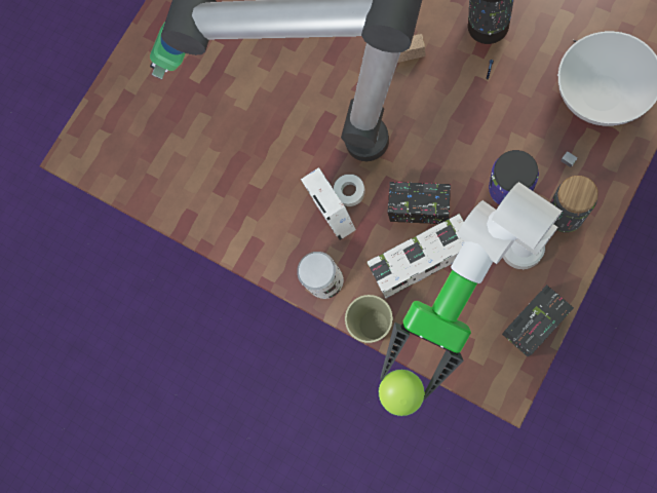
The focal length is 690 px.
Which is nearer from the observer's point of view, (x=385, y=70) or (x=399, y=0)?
(x=399, y=0)

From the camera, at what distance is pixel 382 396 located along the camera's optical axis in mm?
1007

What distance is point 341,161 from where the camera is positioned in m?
1.45

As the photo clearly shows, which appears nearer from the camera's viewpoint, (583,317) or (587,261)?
(587,261)

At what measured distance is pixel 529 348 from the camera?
4.045 feet

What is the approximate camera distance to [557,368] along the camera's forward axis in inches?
76.79

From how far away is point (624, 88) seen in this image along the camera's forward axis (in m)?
1.38

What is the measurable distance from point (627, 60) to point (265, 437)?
4.588 ft

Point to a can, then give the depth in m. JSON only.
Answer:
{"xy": [319, 274], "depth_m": 1.285}

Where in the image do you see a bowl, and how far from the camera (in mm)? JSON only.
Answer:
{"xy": [610, 78], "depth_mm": 1393}

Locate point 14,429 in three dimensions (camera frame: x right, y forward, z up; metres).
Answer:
(-0.975, 2.169, -0.570)

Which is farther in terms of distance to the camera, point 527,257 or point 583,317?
point 583,317

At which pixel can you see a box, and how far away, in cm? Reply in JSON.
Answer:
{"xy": [419, 202], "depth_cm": 133.0}

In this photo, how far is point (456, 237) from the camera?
4.262 feet

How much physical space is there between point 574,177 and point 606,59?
0.34m

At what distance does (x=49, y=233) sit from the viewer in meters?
2.31

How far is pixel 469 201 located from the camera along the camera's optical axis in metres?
1.38

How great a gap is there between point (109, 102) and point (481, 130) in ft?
2.73

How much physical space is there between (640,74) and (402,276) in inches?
24.92

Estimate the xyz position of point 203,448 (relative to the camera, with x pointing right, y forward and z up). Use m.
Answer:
(-0.371, 2.061, -0.601)
